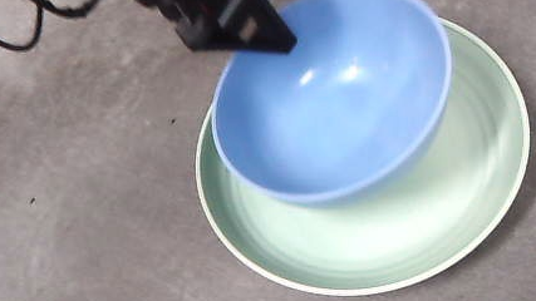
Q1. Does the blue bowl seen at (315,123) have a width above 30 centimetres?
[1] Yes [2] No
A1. 2

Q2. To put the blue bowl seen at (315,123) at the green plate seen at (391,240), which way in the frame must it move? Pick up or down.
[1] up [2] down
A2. 2

